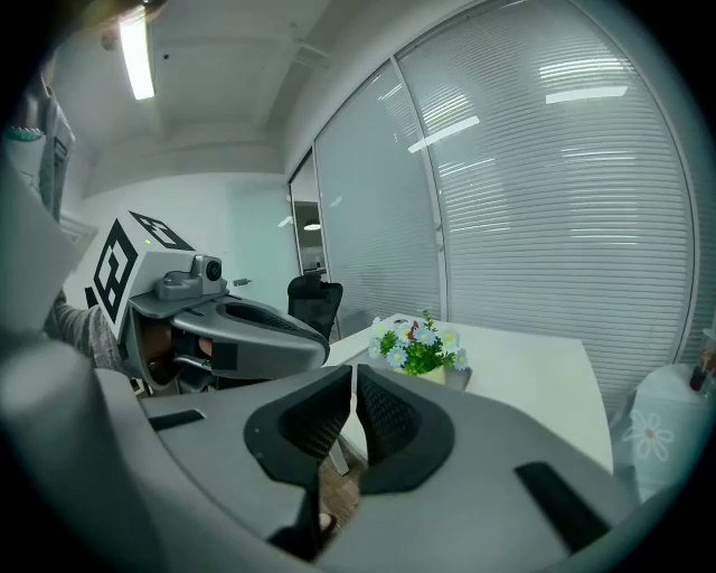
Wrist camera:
The z-distance from the camera to the spot at (336, 250) is 146.2 cm.
The spot at (229, 199) sits 180.3 cm from the camera.
When the spot at (232, 323) and the flower at pixel (420, 345) are compared by distance to the camera, the closer is the spot at (232, 323).
Given the spot at (481, 241) and the spot at (386, 157), the farther one from the lens is the spot at (386, 157).
